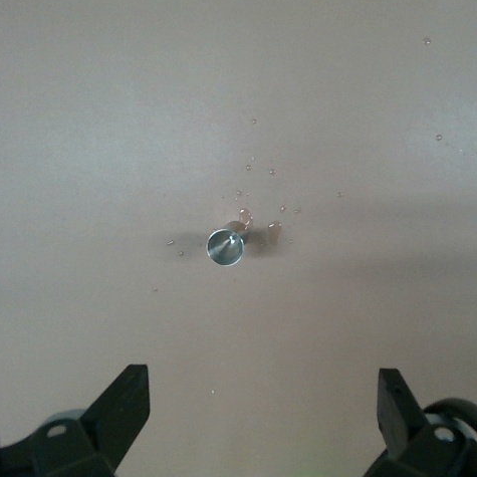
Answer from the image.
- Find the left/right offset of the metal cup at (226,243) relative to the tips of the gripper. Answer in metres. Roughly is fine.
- 0.07 metres left
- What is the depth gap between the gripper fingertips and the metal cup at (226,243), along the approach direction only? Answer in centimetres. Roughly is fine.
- 35 centimetres
